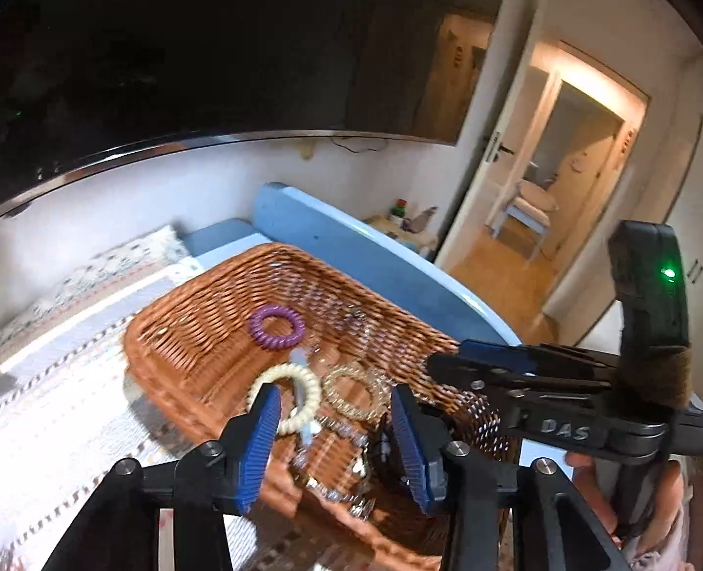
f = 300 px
depth of the brown wicker basket @ 189,339: 0.22 m
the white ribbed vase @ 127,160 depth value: not found
